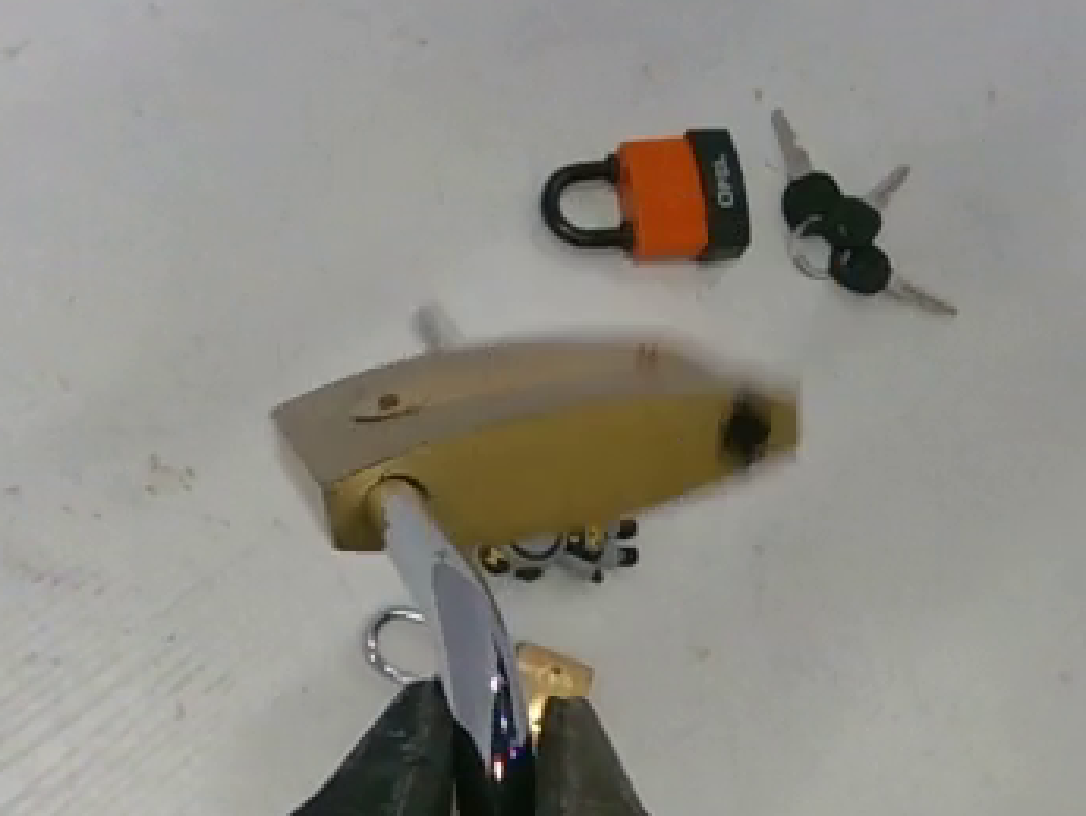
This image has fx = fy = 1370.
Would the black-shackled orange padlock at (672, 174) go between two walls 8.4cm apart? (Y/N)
Y
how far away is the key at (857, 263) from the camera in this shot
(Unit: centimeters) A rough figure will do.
51cm
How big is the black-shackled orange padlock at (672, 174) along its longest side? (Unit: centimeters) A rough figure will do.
7cm
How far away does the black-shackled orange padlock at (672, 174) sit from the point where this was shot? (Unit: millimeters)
482mm
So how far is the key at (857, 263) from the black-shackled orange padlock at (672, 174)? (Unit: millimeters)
83mm
